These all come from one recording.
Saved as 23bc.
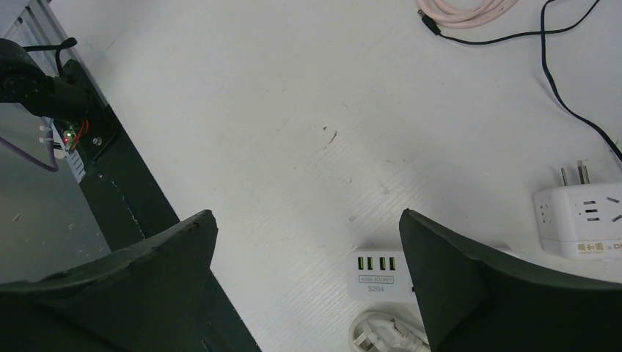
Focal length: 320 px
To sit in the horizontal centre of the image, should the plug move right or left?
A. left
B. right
A
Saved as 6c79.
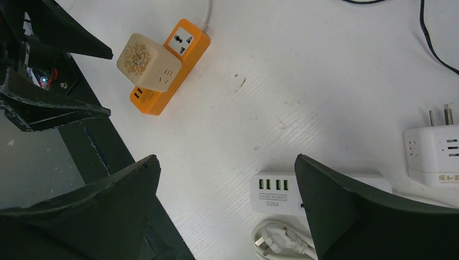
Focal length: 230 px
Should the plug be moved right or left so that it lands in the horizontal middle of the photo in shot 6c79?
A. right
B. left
A
